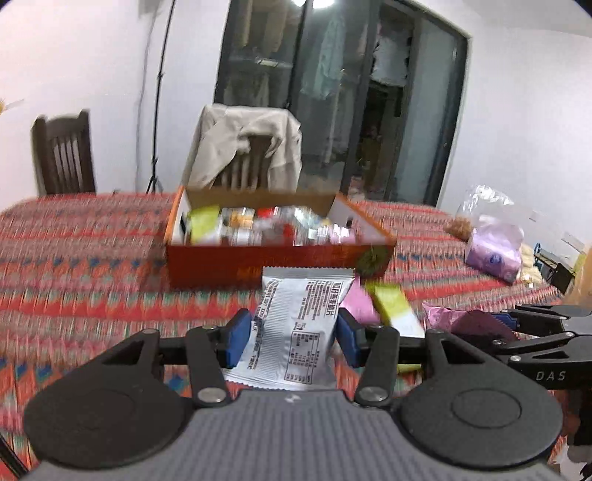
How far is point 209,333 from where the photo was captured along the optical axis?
0.098 meters

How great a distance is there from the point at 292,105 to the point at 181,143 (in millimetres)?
868

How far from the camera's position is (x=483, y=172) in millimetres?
2391

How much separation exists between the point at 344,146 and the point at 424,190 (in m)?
0.989

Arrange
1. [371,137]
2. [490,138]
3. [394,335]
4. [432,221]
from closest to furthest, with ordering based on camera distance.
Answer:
[394,335], [432,221], [490,138], [371,137]

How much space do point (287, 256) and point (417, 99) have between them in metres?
2.519

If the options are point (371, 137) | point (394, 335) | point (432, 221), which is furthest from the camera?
point (371, 137)

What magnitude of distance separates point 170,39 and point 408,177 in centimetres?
237.9

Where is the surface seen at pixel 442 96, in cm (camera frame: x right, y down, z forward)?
(146.8, -148.3, 215.0)

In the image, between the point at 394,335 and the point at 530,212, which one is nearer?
the point at 394,335

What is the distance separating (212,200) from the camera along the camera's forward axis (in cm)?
51.3

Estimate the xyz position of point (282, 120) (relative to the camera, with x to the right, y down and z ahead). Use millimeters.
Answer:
(-57, -608, 1238)

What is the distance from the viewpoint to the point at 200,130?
117.2cm

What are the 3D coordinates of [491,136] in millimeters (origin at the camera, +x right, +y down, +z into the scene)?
(2136, -1187, 2239)

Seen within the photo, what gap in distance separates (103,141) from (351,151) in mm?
1855

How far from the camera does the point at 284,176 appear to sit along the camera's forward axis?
1348mm

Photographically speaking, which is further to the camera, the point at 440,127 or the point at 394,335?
the point at 440,127

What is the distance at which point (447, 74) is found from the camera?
2.045m

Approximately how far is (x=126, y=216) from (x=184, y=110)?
1413mm

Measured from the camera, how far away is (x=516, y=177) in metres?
2.032

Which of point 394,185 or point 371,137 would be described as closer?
point 394,185

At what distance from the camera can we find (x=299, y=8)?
160.7cm

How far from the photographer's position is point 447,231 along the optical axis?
69.9 centimetres
